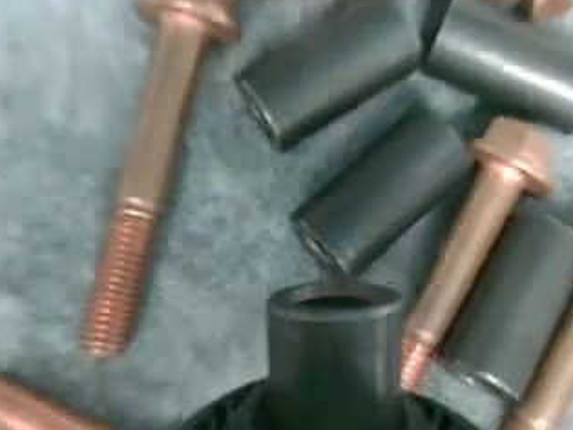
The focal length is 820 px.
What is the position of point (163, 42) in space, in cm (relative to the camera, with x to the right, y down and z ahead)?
(-2.2, -3.2, 15.8)

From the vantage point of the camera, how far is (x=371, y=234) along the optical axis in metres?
0.148

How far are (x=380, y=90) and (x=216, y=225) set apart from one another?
0.134 feet

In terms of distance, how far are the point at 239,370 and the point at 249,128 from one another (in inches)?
1.87

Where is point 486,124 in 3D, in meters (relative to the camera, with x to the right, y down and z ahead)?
(0.041, -0.019, 0.166)

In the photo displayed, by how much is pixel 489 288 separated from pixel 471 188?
0.066 feet

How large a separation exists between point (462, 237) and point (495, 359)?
2.4cm

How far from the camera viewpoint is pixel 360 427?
11.4 cm

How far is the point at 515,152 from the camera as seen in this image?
5.96 inches

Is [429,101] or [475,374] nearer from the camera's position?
[475,374]

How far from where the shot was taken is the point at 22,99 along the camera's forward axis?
0.538 feet

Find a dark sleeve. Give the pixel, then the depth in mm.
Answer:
(331, 358), 113 mm

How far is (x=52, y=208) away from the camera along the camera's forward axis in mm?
160

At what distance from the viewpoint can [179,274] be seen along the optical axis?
15.9 centimetres

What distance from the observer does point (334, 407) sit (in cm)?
11.4

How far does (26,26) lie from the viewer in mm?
167
